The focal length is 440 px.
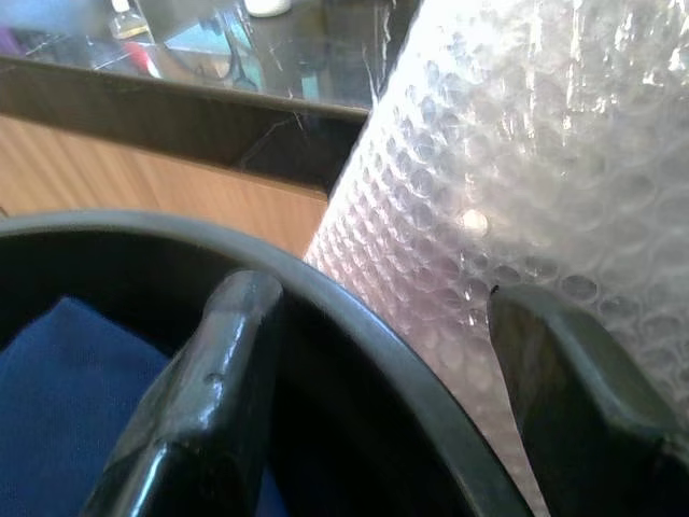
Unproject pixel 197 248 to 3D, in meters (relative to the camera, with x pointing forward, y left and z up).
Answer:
(0.138, 0.047, 0.003)

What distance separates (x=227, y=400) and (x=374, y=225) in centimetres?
11.5

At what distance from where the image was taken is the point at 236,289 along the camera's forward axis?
0.302 feet

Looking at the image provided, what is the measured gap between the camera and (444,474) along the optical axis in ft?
0.277

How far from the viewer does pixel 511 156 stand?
4.25 inches

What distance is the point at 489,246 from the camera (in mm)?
120

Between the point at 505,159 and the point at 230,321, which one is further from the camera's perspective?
the point at 505,159

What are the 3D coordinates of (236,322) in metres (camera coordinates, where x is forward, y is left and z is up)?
(0.076, 0.019, -0.011)

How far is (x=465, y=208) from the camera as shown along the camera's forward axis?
124 mm

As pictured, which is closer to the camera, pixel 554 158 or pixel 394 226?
pixel 554 158

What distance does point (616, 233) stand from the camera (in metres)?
0.098

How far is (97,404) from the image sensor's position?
0.133m

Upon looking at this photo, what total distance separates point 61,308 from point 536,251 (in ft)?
0.500

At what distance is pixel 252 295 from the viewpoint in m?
0.090

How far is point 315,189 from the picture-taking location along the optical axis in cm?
42.8

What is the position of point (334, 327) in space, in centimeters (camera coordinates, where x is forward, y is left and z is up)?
(11.0, 0.3, -1.8)

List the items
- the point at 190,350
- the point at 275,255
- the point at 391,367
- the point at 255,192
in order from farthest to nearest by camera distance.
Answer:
the point at 255,192, the point at 275,255, the point at 391,367, the point at 190,350

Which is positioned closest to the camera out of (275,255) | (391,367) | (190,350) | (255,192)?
(190,350)

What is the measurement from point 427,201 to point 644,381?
84mm

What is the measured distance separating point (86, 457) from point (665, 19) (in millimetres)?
169

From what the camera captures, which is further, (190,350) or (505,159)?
(505,159)

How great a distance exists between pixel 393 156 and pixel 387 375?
3.36 inches

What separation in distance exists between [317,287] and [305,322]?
0.010 metres
